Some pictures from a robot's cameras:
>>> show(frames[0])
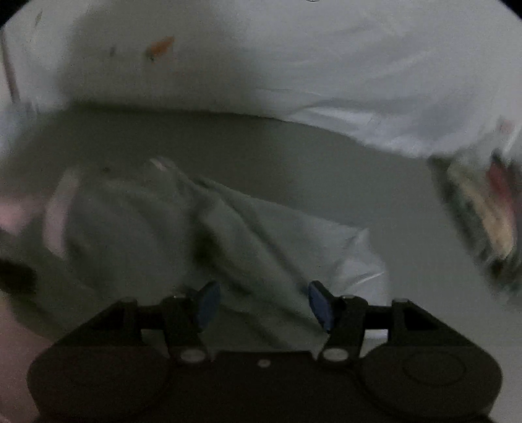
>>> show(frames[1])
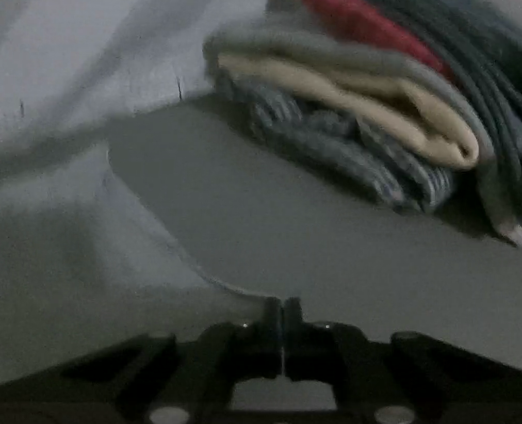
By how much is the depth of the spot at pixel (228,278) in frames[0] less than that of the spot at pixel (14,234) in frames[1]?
6.8 cm

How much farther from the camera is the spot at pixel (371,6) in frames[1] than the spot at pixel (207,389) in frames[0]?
22.4 cm

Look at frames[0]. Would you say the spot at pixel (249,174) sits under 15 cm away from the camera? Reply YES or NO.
NO

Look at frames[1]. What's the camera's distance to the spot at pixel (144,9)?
~29.8 cm

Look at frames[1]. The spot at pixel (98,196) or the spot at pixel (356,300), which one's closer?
the spot at pixel (356,300)

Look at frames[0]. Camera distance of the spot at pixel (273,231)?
~18.1 cm

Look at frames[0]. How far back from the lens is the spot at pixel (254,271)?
~15.8 cm

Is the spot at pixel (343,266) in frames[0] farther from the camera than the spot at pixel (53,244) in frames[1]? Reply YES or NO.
NO

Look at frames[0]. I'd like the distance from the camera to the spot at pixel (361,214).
~20.5 cm

